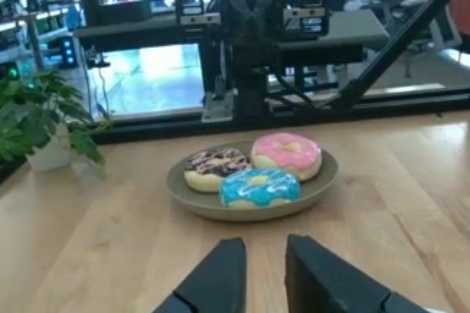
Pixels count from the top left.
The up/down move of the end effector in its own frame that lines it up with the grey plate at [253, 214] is 13.8 cm down.
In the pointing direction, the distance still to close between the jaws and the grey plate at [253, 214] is 30.3 cm.
